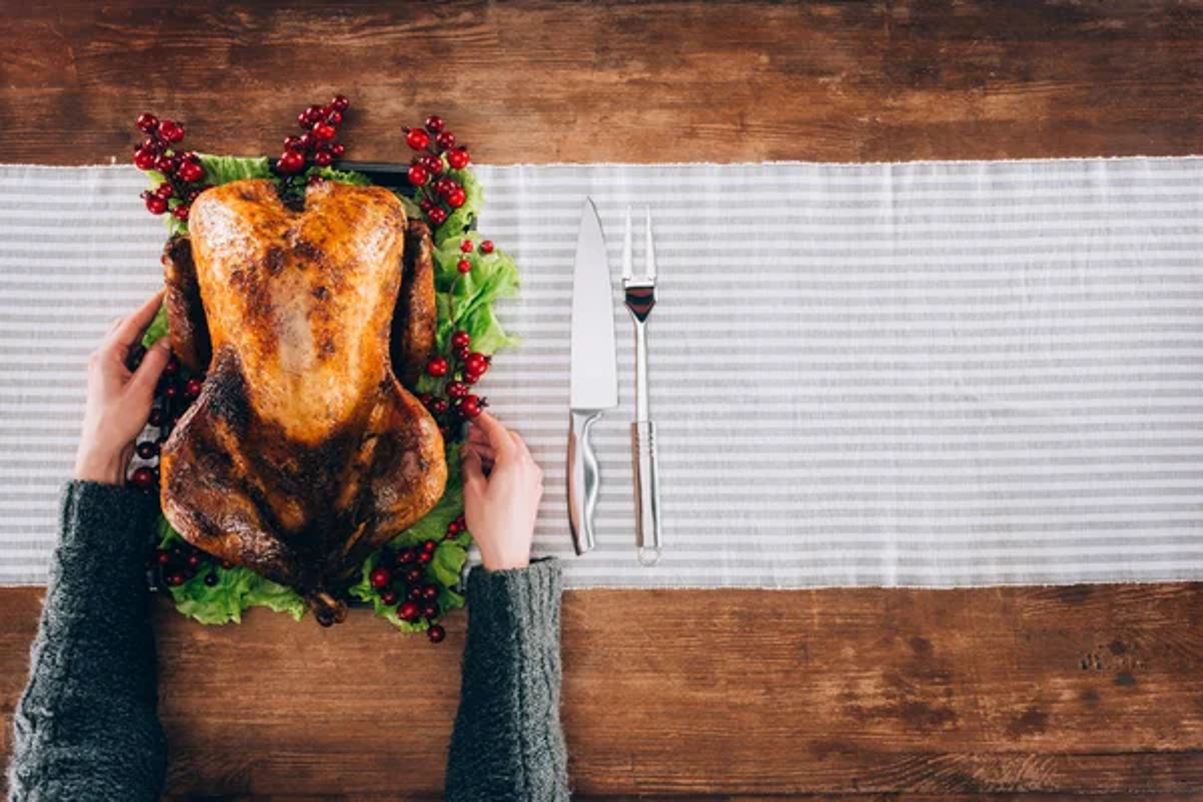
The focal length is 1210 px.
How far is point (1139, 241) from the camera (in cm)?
118.8
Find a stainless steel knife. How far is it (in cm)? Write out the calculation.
Position in the image: (588, 375)
Edges: (580, 552), (592, 203)
Size in pixels = sqrt((592 - 580)^2 + (552 - 203)^2) = 349 px
True size: about 33.0 cm
Distance from the camera = focal length * true size / size in pixels = 1210 * 33.0 / 349 = 114.4 cm
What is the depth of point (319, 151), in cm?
110.5
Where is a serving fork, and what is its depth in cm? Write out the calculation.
Position in the image: (642, 408)
Edges: (630, 207), (650, 564)
Size in pixels = sqrt((650 - 630)^2 + (564 - 207)^2) = 358 px
True size: about 33.7 cm
Distance from the camera = focal length * true size / size in pixels = 1210 * 33.7 / 358 = 113.9 cm
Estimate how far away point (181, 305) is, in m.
1.022
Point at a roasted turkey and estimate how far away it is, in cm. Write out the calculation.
Position in the image: (301, 381)
Edges: (305, 193), (321, 622)
Size in pixels = sqrt((321 - 305)^2 + (622 - 193)^2) = 429 px
True size: about 34.6 cm
Distance from the camera = focal length * true size / size in pixels = 1210 * 34.6 / 429 = 97.6 cm
